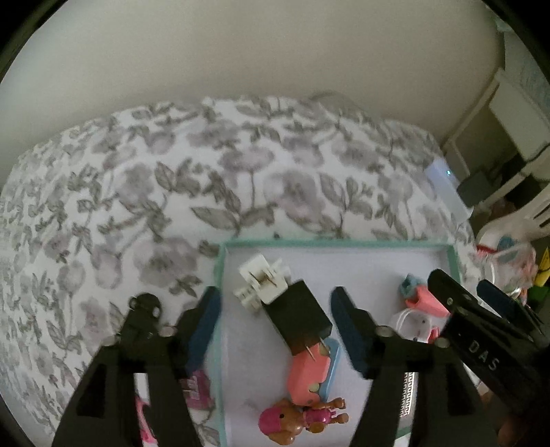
### The pink-and-blue block at (309, 375) and the teal-rimmed tray at (329, 243): how much farther off is the second one?
a: 4.5 centimeters
b: 2.2 centimeters
a

### What's the depth of the black charger plug at (297, 318) in this frame?
a: 5.0 centimeters
b: 9.1 centimeters
c: 2.8 centimeters
d: 16.4 centimeters
d

### Give me the range from the camera to the surface at (229, 338).
a: 18.2 centimeters
b: 10.4 centimeters
c: 31.9 centimeters
a

### How far is the white adapter at (261, 282) from me, looking through this camera?
a: 23.4 centimeters
b: 11.4 centimeters
c: 16.3 centimeters
d: 33.6 centimeters
c

### How far is the surface at (92, 241) from me, looking through this camera?
a: 33.0 centimeters
b: 12.3 centimeters
c: 20.1 centimeters
d: 7.5 centimeters
c

### Guess how far the surface at (386, 282) is from the lens.
a: 21.5 centimeters
b: 34.7 centimeters
c: 55.9 centimeters
a

### What's the depth to the surface at (191, 145)?
a: 47.1 centimeters
b: 26.4 centimeters
b

### How far back from the lens is the surface at (106, 300)?
a: 36.0 centimeters
b: 9.0 centimeters
c: 18.0 centimeters
c

